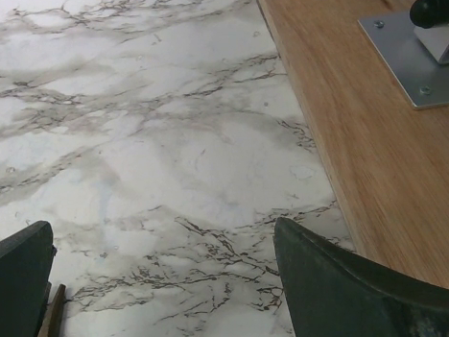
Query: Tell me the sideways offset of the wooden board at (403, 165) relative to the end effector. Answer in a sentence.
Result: To be in line with the wooden board, the fingertips should slide 14.2 centimetres right.
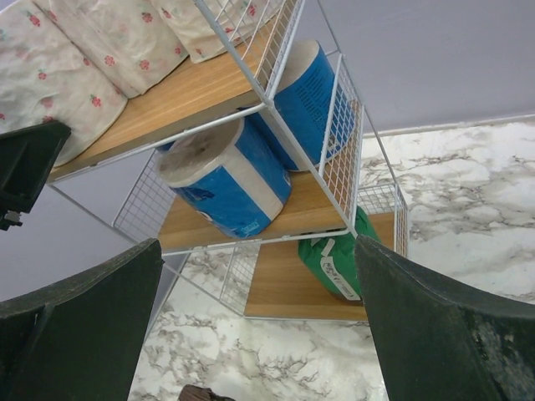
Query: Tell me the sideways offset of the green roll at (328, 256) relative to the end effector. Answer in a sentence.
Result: To be in line with the green roll at (328, 256), the fingertips should slide 8.5 centimetres right.
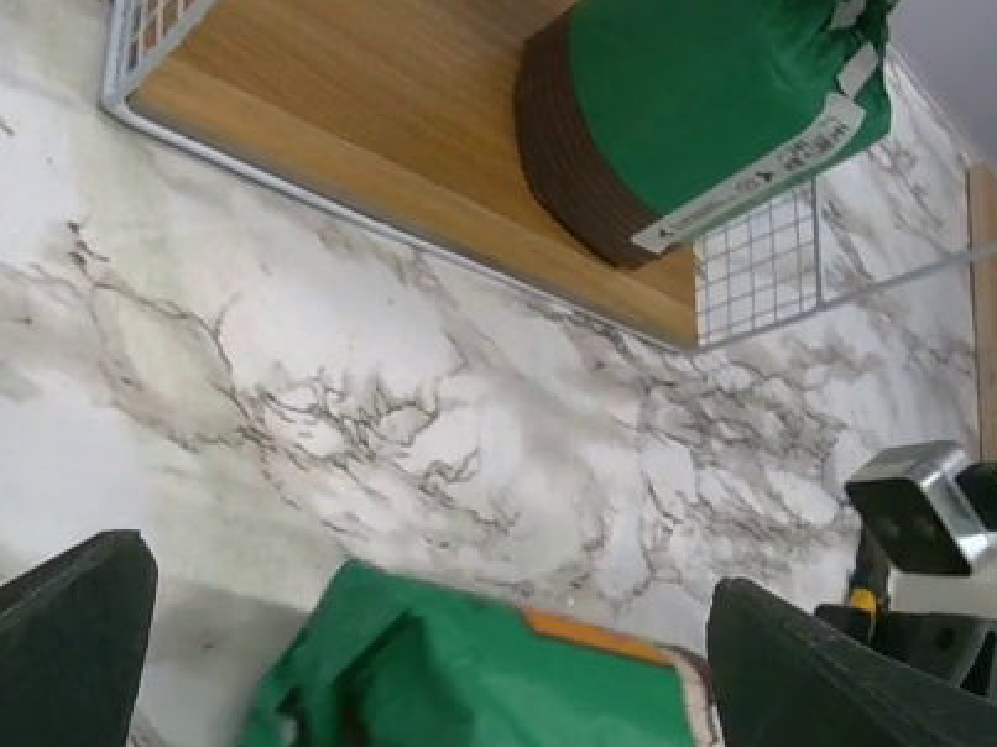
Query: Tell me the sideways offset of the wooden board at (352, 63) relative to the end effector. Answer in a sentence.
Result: To be in line with the wooden board at (352, 63), the fingertips should slide 3.4 centimetres left.
